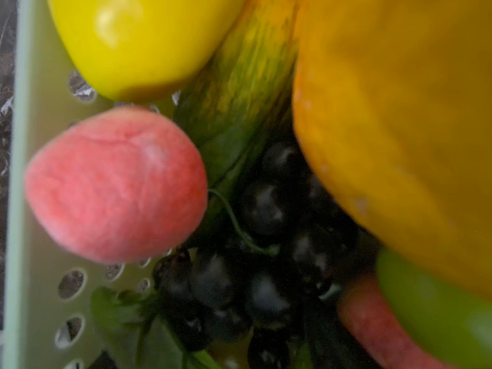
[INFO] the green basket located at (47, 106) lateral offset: Left 51 mm.
